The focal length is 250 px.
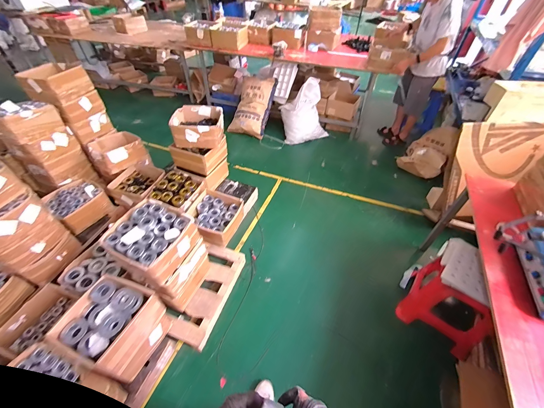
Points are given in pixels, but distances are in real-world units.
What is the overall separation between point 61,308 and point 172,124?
124.9 centimetres

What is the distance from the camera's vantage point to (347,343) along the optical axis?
4.590 feet

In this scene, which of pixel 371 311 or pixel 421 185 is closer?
pixel 371 311

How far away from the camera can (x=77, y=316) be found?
1099mm

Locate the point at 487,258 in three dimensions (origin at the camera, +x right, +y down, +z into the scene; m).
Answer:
(0.891, 0.224, 1.015)

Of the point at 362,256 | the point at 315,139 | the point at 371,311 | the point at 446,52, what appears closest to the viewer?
the point at 371,311

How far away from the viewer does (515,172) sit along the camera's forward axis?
157.4cm

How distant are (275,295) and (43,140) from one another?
1.91 metres

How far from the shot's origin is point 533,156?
1.51m

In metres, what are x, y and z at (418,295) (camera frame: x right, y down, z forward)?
(0.815, 0.507, 1.362)

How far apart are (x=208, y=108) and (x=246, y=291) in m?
1.36

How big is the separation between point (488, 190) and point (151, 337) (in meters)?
1.82

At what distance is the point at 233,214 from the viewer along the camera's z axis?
1.70 metres

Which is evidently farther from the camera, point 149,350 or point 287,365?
point 287,365

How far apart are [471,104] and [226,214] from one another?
2.23 meters

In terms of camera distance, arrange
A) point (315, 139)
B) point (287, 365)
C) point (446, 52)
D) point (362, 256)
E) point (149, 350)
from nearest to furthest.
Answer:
point (149, 350) < point (287, 365) < point (362, 256) < point (446, 52) < point (315, 139)

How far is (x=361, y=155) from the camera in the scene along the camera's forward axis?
2515mm

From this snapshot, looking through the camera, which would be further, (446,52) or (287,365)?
(446,52)

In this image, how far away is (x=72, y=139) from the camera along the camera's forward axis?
1.86 m

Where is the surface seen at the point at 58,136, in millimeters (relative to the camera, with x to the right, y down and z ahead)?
(-1544, -488, 1770)

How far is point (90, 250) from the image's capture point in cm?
148.3

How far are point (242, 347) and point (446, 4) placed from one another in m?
2.72

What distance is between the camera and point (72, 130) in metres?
1.89
